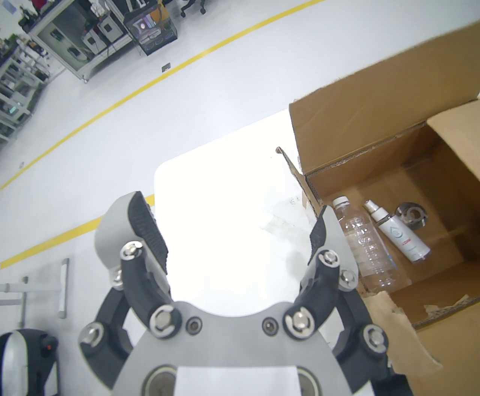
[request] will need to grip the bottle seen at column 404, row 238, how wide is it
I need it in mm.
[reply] 39 mm
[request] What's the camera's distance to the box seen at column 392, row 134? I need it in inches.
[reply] 10.1 in
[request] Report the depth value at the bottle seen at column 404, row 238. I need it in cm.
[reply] 31.2 cm
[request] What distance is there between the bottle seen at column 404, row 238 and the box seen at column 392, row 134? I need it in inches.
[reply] 7.7 in
